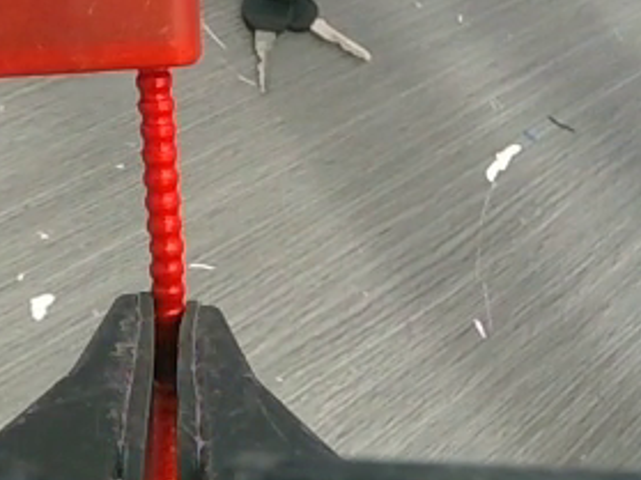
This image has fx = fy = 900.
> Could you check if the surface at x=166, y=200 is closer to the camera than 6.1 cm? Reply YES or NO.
NO.
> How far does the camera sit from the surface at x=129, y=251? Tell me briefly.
Roughly 33.2 cm.
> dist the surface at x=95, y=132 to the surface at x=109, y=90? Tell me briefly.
It's about 2.1 cm.
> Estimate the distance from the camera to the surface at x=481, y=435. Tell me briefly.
Estimated at 37.0 cm.
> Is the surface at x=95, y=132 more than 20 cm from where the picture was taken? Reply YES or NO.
YES.
